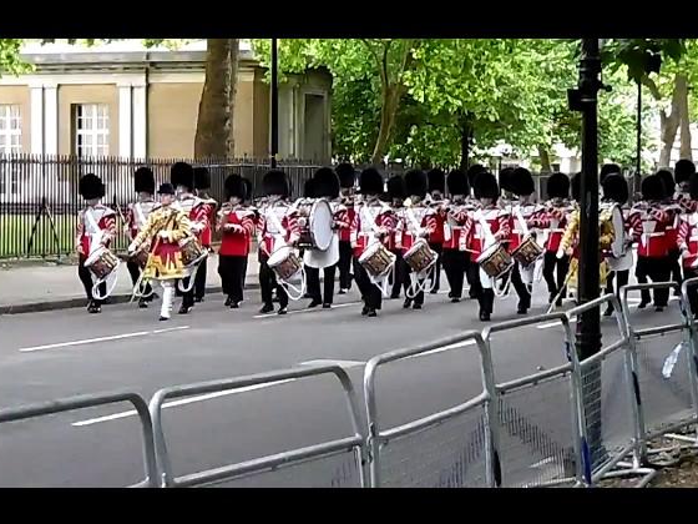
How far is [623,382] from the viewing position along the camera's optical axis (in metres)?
7.78

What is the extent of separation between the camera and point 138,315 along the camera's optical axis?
55.5ft

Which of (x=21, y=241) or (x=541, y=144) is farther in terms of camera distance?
(x=541, y=144)

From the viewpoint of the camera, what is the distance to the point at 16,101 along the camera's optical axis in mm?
33758

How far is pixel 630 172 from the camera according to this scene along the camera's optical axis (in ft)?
133

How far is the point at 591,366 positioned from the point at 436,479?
152 centimetres

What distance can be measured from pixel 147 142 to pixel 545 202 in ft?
56.9

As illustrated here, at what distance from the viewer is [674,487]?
24.4 ft

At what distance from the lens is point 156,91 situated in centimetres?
3364

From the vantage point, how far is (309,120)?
36.4 meters

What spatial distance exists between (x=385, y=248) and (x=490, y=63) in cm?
1584

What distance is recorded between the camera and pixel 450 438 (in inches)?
236

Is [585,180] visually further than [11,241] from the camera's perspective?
No

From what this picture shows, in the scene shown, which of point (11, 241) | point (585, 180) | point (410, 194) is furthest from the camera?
point (11, 241)

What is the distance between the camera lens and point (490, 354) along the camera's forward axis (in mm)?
6249

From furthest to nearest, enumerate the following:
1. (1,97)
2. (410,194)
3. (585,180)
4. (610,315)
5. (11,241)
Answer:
(1,97)
(11,241)
(410,194)
(610,315)
(585,180)

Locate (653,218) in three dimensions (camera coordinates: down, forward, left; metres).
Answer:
(-0.51, 17.27, -3.63)

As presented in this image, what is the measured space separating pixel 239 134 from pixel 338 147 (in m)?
5.48

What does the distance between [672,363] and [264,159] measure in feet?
74.5

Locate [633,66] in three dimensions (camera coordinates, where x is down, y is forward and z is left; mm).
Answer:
(-1120, 8331, -1635)

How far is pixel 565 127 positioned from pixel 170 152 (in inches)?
574

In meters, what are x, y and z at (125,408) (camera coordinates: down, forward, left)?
(0.79, 7.85, 1.21)

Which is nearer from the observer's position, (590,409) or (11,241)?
(590,409)
